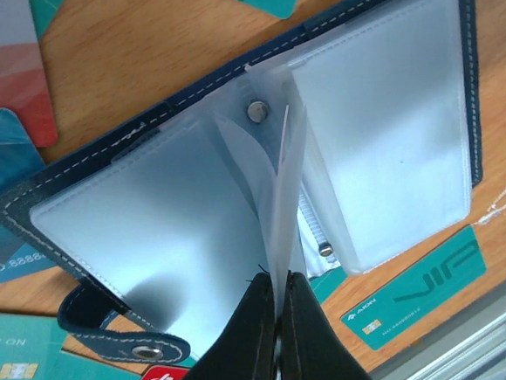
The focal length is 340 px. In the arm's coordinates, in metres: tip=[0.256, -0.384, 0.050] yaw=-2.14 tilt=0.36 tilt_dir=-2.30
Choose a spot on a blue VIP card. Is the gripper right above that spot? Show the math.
Blue VIP card: at (20, 159)
Spot straight below the gripper: (255, 238)
Error right in the image ≈ -0.061 m
Error up in the image ≈ 0.034 m
Image right, in the arm's axes = (cos(yaw), sin(yaw)) = (cos(-2.14), sin(-2.14)) = (-0.539, -0.842)
Image up, in the arm's axes = (-sin(yaw), cos(yaw)) = (0.842, -0.539)
Move = error right × image right + error up × image up = -0.061 × (-0.539, -0.842) + 0.034 × (0.842, -0.539) = (0.062, 0.033) m
New position = tip + move = (0.256, -0.384) + (0.062, 0.033) = (0.318, -0.351) m
Length of the move = √(0.062² + 0.033²) = 0.070 m
Lined up (within 0.02 m)? 0.070 ≥ 0.02, so no
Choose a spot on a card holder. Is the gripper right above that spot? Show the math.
Card holder: at (198, 197)
Spot straight below the gripper: (255, 238)
Error right in the image ≈ -0.017 m
Error up in the image ≈ 0.019 m
Image right, in the arm's axes = (cos(yaw), sin(yaw)) = (cos(-2.14), sin(-2.14)) = (-0.539, -0.842)
Image up, in the arm's axes = (-sin(yaw), cos(yaw)) = (0.842, -0.539)
Move = error right × image right + error up × image up = -0.017 × (-0.539, -0.842) + 0.019 × (0.842, -0.539) = (0.025, 0.004) m
New position = tip + move = (0.256, -0.384) + (0.025, 0.004) = (0.281, -0.380) m
Length of the move = √(0.025² + 0.004²) = 0.025 m
Lined up (within 0.02 m)? 0.025 ≥ 0.02, so no
